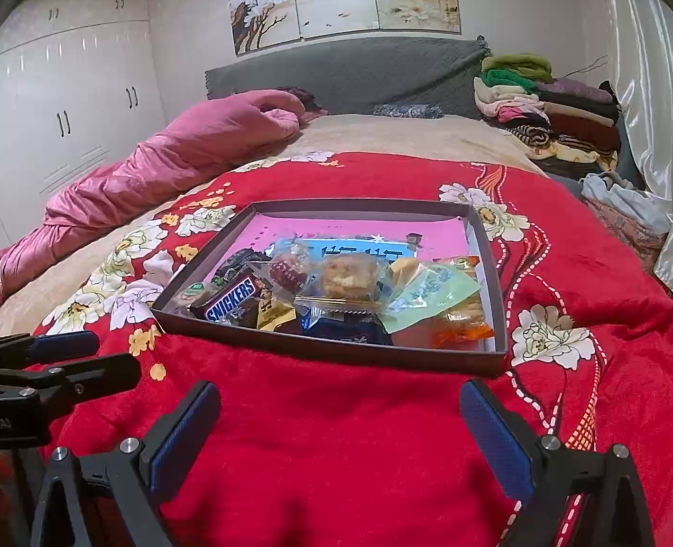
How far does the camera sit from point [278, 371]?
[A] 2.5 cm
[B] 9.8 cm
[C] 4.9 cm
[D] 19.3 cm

D

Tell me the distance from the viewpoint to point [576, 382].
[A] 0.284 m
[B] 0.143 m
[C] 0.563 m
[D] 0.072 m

B

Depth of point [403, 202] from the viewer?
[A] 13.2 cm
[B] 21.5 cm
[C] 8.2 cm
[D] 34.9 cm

D

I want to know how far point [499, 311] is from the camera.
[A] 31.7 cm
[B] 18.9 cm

B

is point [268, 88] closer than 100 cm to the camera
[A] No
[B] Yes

A

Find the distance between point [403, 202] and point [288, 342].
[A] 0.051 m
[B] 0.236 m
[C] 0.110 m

B

